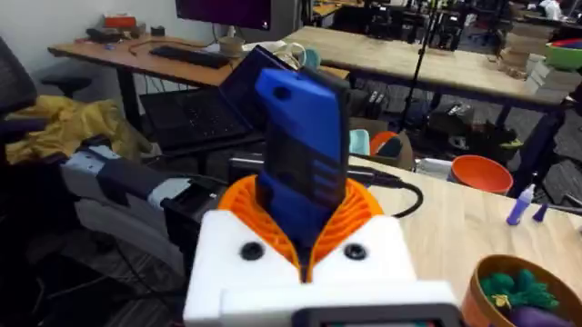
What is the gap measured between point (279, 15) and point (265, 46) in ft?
4.775

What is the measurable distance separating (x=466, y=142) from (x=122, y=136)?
256.7cm

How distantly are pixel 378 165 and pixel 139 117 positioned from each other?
1749 mm

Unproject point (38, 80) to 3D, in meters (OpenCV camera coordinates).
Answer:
(-1.258, -0.384, 1.629)

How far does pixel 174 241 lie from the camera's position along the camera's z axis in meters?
0.380

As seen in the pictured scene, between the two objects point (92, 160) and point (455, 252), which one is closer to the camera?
point (92, 160)

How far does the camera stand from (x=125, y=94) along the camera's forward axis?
1985 mm

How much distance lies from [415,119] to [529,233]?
7.920 ft

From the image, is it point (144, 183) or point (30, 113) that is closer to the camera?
point (144, 183)

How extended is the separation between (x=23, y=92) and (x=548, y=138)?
7.285ft

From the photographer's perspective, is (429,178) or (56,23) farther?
(56,23)

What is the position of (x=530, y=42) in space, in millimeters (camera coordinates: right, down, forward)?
(1725, -853, 2429)

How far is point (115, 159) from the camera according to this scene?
0.429 metres

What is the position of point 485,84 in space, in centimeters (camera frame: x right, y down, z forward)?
(123.7, -48.5, 215.9)

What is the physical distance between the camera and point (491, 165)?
0.969 meters

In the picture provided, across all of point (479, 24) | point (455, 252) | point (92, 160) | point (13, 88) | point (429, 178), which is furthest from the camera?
point (479, 24)

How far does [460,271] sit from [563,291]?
145mm

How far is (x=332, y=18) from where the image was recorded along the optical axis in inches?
141.64

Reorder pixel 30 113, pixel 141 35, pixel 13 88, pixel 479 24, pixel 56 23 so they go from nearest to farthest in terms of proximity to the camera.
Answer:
pixel 13 88, pixel 30 113, pixel 56 23, pixel 141 35, pixel 479 24

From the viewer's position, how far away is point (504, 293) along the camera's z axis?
0.468m

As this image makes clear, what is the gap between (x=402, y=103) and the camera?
3.141m

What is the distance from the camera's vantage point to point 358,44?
246.3 cm

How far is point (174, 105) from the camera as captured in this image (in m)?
0.940
